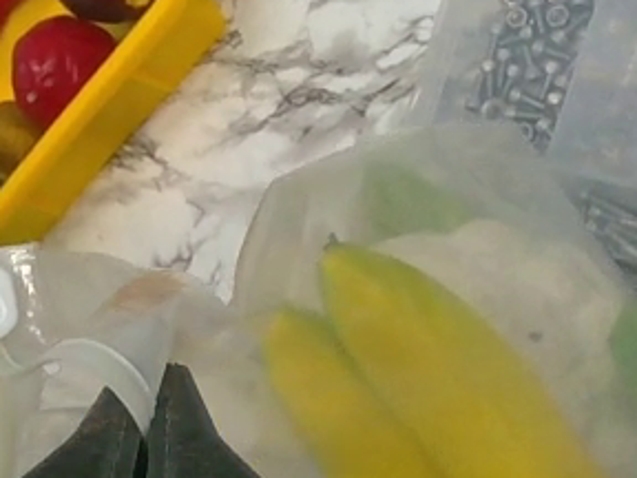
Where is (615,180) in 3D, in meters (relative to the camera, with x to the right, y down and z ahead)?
(0.120, -0.024, 0.376)

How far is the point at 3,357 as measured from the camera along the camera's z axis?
0.517 ft

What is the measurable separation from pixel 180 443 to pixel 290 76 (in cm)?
40.4

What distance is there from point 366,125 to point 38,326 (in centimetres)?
31.8

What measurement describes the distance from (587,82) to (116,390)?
31.0 centimetres

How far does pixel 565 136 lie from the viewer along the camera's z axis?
15.41 inches

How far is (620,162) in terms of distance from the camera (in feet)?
1.235

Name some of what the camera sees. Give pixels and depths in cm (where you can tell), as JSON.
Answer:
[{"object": "yellow tray", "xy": [142, 45], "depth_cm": 47.9}, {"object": "zipper", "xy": [105, 357]}, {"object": "clear bag", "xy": [496, 379]}]

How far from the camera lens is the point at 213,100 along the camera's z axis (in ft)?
1.721

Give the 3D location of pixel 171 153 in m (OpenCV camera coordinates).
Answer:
(-0.093, -0.053, 0.539)

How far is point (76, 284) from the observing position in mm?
166

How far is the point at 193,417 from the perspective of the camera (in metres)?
0.118

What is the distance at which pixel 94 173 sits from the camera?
572mm

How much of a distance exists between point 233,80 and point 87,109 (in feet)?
0.288

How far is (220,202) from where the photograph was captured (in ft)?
1.676
